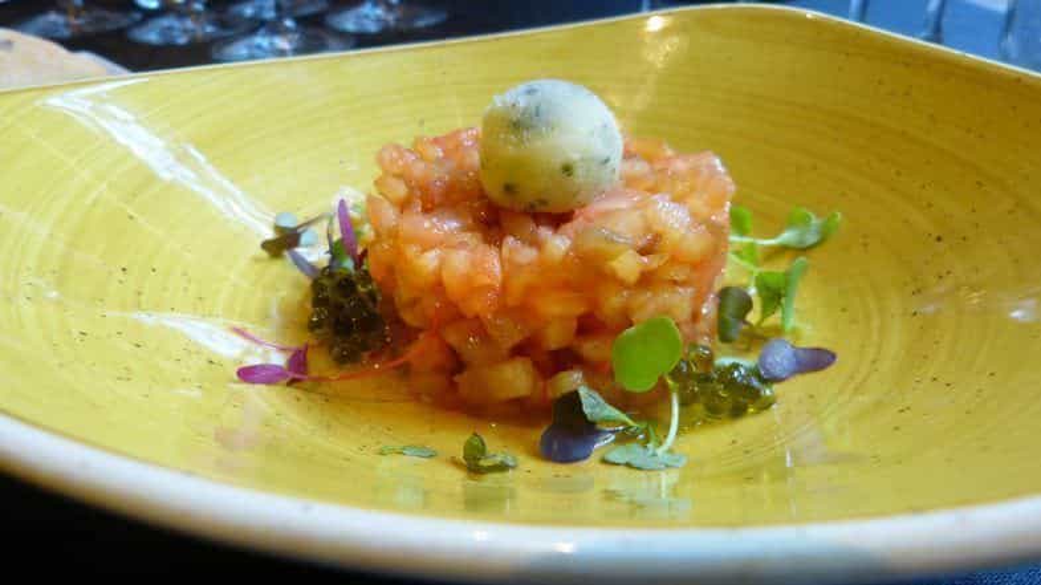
Input: What is the real-world size of the microgreen sprout at (641, 377) at its longest?
Output: Around 27 millimeters long.
Input: Give an estimate of the overall length of the green micro leaf at (643, 458).
Output: Looks like 15 millimeters.
